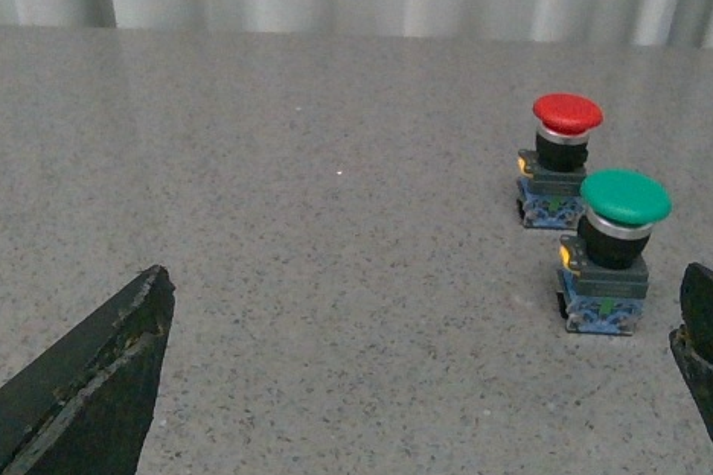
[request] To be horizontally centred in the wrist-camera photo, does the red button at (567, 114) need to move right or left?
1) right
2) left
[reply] 2
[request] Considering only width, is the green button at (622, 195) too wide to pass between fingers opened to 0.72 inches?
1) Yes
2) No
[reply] 1
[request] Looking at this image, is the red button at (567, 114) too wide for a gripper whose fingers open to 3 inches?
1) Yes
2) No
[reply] 2
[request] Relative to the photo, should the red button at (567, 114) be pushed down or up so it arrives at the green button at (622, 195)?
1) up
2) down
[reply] 2
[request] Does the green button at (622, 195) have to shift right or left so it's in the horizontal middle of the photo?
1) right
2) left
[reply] 2
